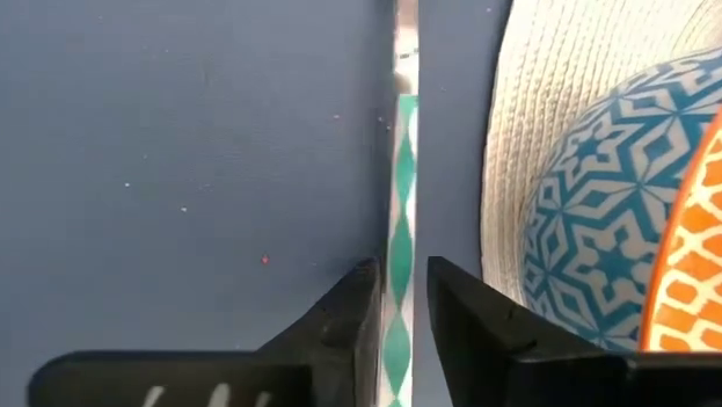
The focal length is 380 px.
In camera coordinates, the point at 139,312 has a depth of 10 centimetres.
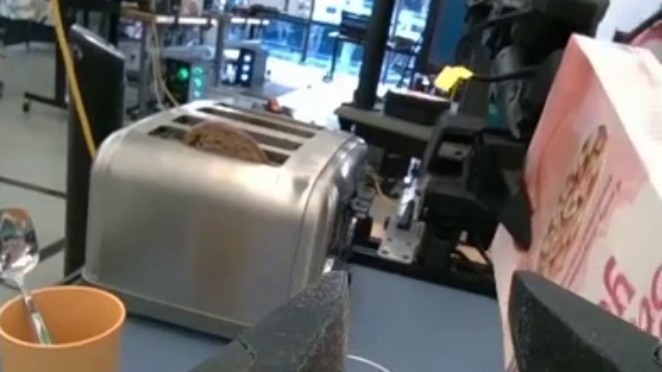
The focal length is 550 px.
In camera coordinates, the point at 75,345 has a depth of 37 centimetres.
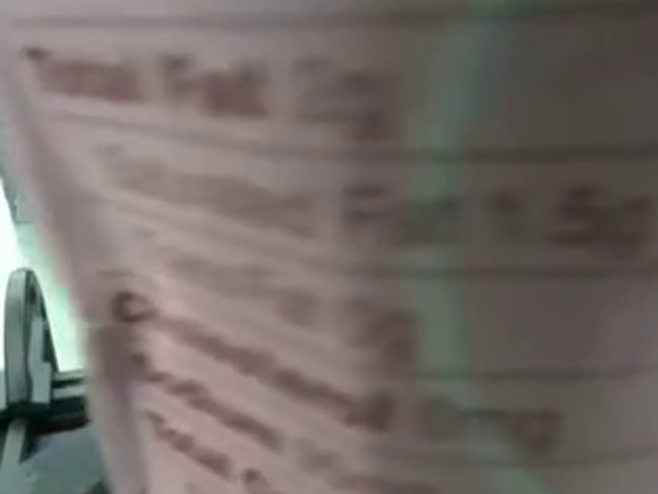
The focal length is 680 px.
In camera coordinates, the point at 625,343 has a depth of 5 centimetres.
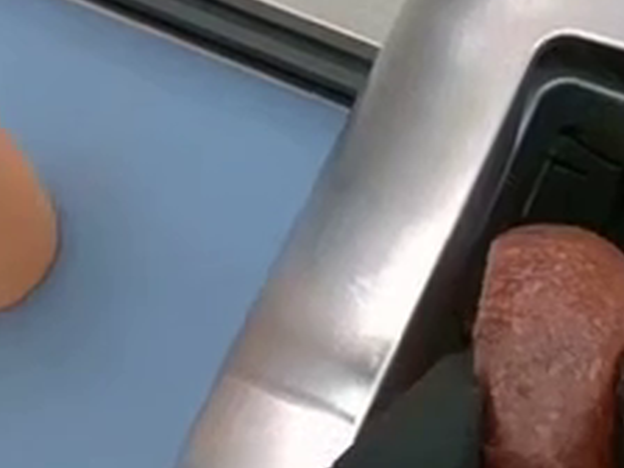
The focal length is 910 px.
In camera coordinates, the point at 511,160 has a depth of 13 centimetres.
